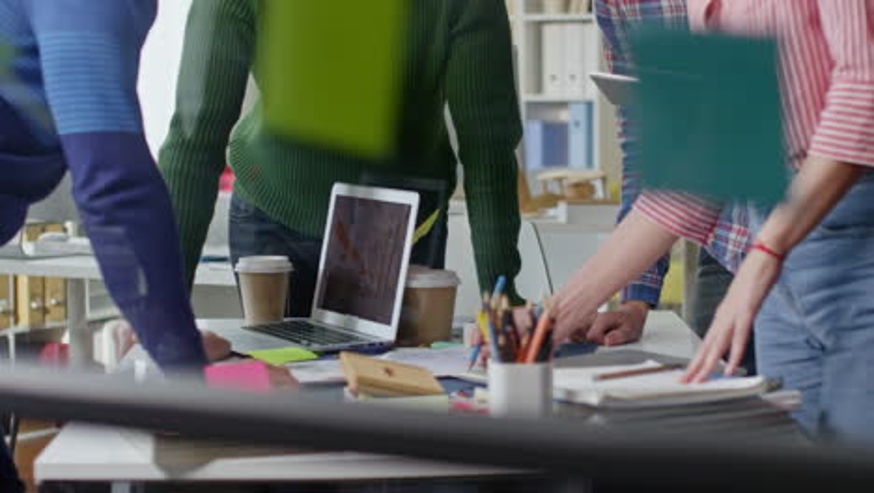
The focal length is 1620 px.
the laptop keyboard seen at (305, 333) camera distance (cm) = 262
range the laptop keyboard seen at (305, 333) to the laptop seen at (350, 277) (cm) = 12
the laptop seen at (350, 277) distance from lens (cm) = 267
